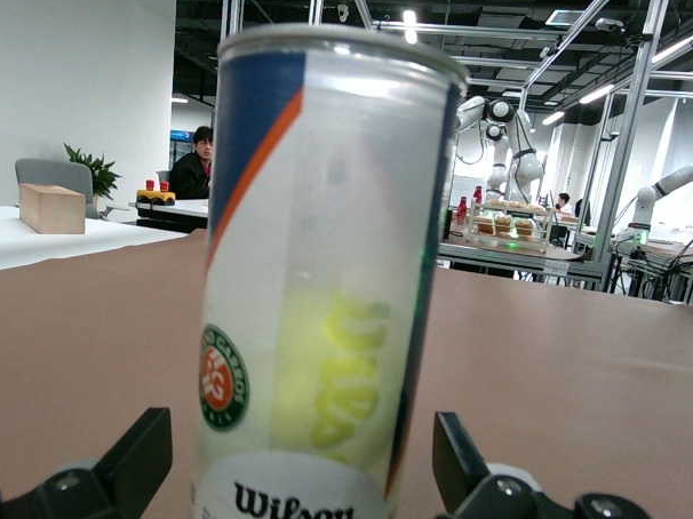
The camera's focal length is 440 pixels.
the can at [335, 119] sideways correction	right 0.012 m
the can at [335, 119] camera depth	0.095 m
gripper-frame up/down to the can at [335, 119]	up 0.100 m
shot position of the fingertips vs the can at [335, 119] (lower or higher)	lower
